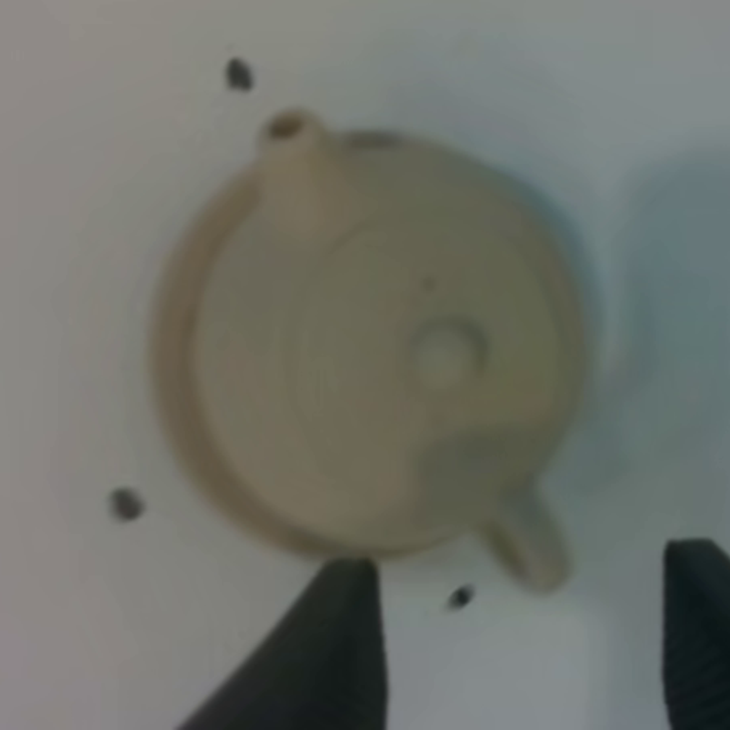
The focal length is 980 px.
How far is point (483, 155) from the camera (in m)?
0.26
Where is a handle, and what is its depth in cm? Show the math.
Position in the image: (524, 536)
Opposite edges: (503, 561), (557, 526)
Apparent size = sqrt((557 - 503)**2 + (561 - 526)**2) = 64 px
Real size ~ 1.8 cm
Depth = focal length * real size / apparent size = 980 * 1.8 / 64 = 27.6 cm
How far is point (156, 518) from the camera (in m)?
0.25
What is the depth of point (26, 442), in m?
0.23
